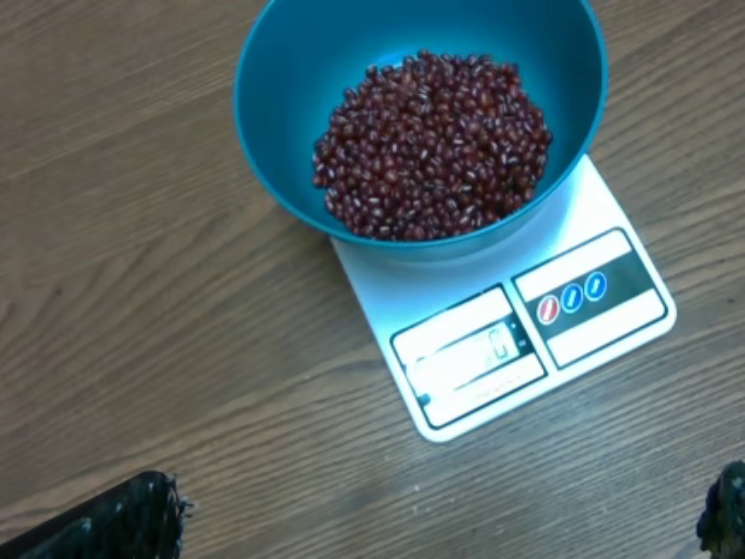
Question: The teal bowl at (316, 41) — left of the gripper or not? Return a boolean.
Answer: True

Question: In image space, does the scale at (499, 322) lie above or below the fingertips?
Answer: Above

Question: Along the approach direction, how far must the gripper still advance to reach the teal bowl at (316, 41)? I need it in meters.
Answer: 0.249

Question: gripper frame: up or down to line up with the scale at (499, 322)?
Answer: down

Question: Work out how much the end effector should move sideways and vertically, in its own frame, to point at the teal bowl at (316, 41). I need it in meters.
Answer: 0.069 to the left; 0.071 up

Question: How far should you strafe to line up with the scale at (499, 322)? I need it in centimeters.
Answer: 2.7 to the right

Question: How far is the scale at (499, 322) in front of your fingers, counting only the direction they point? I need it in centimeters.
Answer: 19.3

